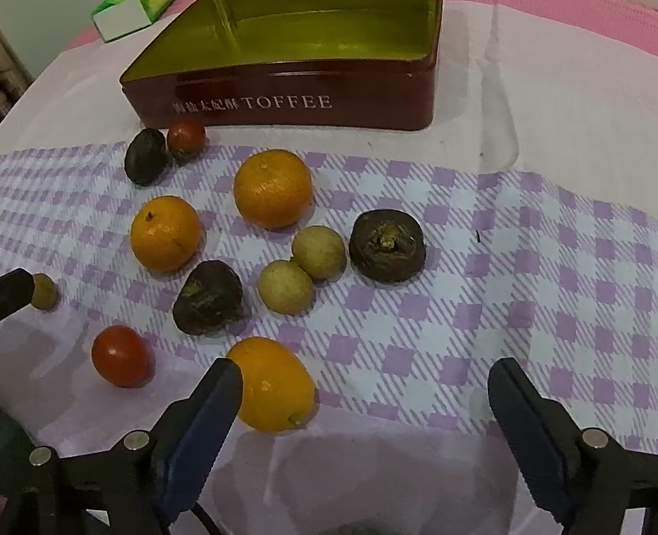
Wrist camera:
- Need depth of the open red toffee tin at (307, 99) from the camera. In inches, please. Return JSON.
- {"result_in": 8.4}
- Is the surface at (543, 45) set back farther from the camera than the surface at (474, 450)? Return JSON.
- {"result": true}
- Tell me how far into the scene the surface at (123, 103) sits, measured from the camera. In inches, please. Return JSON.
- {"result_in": 12.0}
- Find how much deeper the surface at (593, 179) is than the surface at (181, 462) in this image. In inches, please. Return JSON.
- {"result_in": 4.3}
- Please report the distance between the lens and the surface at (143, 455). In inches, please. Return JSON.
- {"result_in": 2.7}
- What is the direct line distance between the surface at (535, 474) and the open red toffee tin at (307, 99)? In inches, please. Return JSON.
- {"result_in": 8.6}
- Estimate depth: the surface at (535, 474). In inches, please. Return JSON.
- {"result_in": 2.7}
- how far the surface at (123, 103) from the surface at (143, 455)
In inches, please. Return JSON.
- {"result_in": 13.9}
